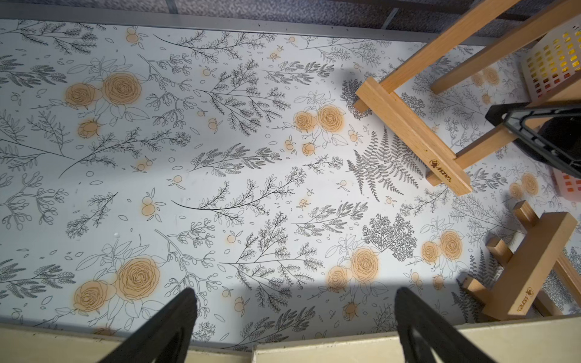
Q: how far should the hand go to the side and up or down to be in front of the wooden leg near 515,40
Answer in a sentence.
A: 272 mm to the right and 118 mm up should do it.
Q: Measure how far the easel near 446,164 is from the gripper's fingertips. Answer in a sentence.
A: The fingertips are 253 mm from the easel near 446,164.
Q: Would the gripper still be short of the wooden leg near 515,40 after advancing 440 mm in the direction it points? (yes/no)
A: no
